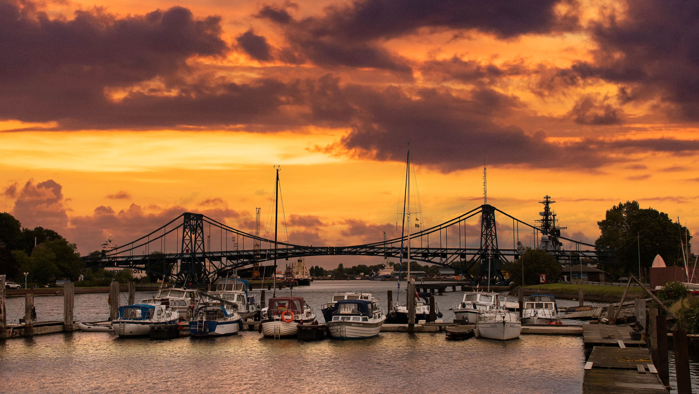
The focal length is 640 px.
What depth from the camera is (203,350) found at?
42.3 m

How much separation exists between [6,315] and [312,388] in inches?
1507

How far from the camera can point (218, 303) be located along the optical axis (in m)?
51.6

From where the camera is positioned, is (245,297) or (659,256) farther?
(659,256)

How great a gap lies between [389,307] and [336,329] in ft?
56.8

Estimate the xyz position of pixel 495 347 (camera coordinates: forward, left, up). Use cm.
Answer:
(4197, -952, -984)

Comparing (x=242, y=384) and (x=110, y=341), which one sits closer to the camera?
(x=242, y=384)

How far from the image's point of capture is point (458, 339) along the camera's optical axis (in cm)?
4516

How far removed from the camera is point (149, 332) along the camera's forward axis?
157 ft

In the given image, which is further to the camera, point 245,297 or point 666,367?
point 245,297

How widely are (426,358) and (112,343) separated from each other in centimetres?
2314

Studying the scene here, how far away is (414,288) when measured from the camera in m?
48.8

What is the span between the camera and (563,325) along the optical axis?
1977 inches

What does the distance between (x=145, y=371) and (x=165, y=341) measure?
11847mm

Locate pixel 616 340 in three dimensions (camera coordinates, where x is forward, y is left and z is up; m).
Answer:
(36.62, -15.22, -8.16)

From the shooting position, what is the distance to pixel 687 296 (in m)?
45.0

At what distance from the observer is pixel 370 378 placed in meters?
32.8

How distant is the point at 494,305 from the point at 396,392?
26.2 metres

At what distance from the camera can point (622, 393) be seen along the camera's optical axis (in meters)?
22.4

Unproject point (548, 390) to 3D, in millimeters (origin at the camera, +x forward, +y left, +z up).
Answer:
(29109, -9003, -8744)

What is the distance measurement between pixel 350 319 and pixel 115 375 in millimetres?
17033

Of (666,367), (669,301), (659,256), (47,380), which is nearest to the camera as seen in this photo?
(666,367)

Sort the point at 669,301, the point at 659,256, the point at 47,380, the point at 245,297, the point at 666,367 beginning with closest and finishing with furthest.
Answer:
the point at 666,367, the point at 47,380, the point at 669,301, the point at 245,297, the point at 659,256
